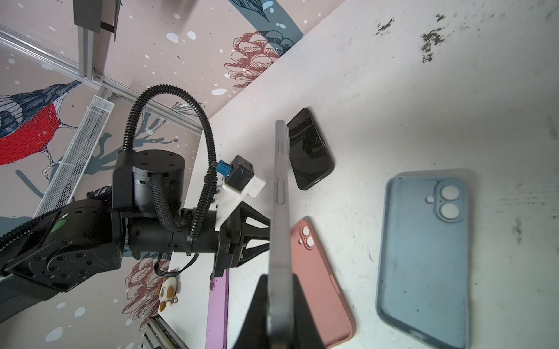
sensor-to-point x=129, y=298 distance: 0.670 m
point x=492, y=67 z-depth: 0.204 m
distance from camera to point x=151, y=163: 0.219 m
range point x=242, y=243 to point x=492, y=67: 0.337 m
camera distance difference point x=99, y=57 vs point x=225, y=309: 0.240 m
depth excess of point x=182, y=72 over point x=242, y=243: 0.403 m
